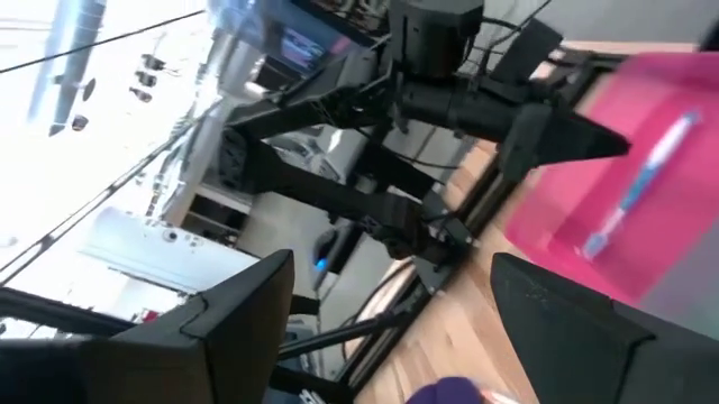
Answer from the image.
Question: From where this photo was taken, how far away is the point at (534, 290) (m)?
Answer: 0.084 m

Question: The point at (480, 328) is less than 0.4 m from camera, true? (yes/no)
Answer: no

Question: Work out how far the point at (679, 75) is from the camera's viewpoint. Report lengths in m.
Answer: 0.389 m

